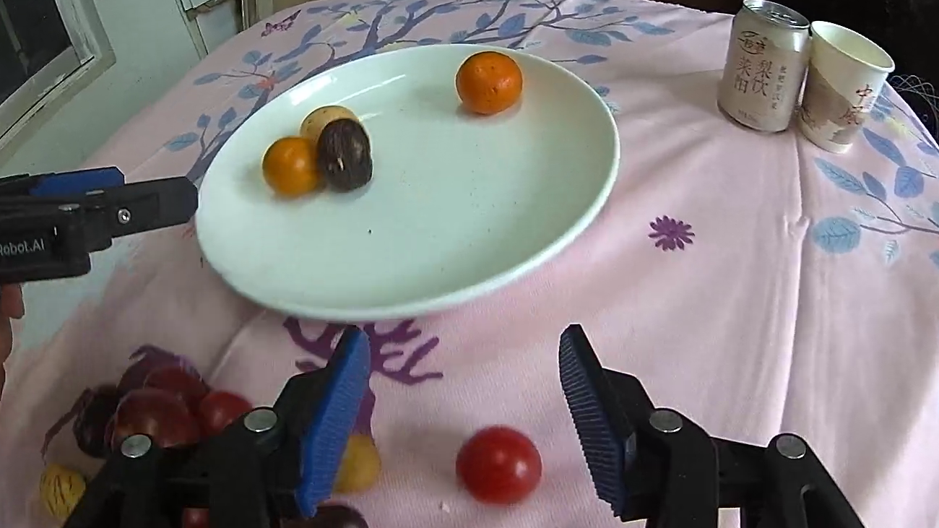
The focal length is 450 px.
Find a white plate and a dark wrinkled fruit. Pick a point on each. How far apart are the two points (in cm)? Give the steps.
White plate: at (469, 201), depth ≈ 24.9 cm
Dark wrinkled fruit: at (344, 146), depth ≈ 24.9 cm
Difference across the image ≈ 7.9 cm
Depth difference = 24.9 − 24.9 = 0.0 cm
Total distance = √(difference across the image² + depth difference²) = √(7.9² + 0.0²) = 7.9 cm
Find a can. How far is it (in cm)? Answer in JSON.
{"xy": [770, 45], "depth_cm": 23.2}
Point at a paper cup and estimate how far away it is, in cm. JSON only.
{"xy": [830, 97], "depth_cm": 22.7}
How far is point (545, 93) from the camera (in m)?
0.297
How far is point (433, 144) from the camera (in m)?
0.291
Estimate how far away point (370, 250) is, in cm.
23.0
